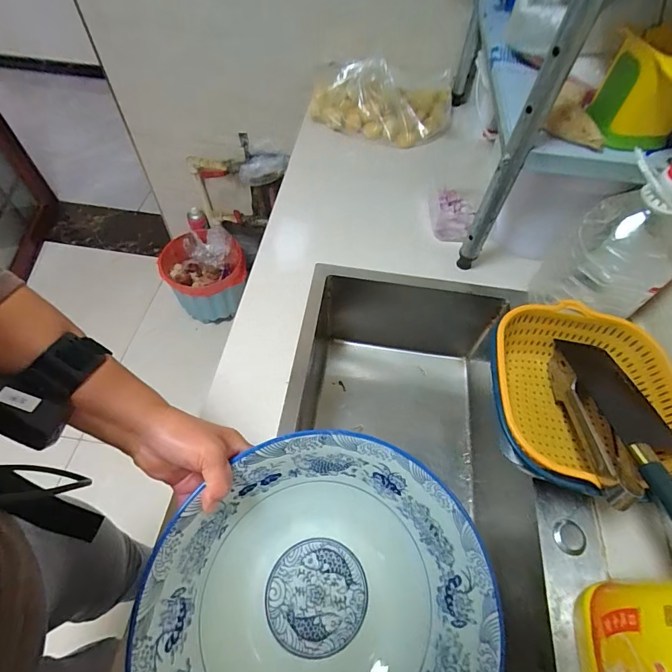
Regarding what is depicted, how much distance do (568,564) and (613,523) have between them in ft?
0.258

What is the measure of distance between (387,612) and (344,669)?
0.062m

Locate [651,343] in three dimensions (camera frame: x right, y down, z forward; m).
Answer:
(0.416, 0.009, 0.518)

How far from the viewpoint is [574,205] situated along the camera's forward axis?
0.630 metres

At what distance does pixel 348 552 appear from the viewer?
0.414 m

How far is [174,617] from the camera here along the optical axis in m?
0.325

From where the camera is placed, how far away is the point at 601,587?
1.291ft

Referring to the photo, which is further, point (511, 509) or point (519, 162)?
point (511, 509)

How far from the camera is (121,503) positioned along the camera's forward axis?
1.174 metres

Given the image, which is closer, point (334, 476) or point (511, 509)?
point (334, 476)

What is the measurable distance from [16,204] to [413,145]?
6.289 feet

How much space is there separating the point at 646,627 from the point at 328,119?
101.9cm

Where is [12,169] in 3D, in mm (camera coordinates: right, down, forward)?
(-1423, -734, 1726)

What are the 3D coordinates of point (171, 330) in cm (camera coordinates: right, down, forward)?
(-65.9, -2.0, 156.7)

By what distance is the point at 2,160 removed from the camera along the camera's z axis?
1685 mm

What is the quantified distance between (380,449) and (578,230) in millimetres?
422

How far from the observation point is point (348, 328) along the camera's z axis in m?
0.826

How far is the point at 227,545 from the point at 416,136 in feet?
2.939

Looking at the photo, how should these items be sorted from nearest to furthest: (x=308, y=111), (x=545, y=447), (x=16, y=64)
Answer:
(x=545, y=447) < (x=308, y=111) < (x=16, y=64)

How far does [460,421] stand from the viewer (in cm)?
84.5

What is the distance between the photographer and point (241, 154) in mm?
1246

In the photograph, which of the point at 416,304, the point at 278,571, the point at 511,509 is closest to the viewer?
the point at 278,571

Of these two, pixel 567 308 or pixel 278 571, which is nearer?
pixel 278 571
